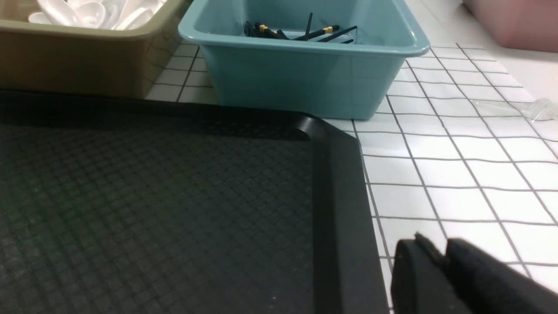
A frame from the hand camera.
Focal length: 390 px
> Checking: how far is the tray located at 345,209 from my camera right now? Report lengths in centimetres.
28.2 cm
> Now find how far the tray located at 345,209 is from the spot at pixel 388,270. Report lengths in centimetres.
5.0 cm
> What distance is there between the spot at pixel 112,256 and the spot at pixel 339,170? Report lengths in centimetres.
17.6 cm
> How far does the camera sit from the spot at pixel 388,270? Report lengths in centimetres.
26.7 cm
> depth of the spot at pixel 112,256
Report lengths in centimetres.
26.5 cm
> Could you estimate how far the spot at pixel 121,290 is from the camera? Report lengths in centimetres.
24.6 cm
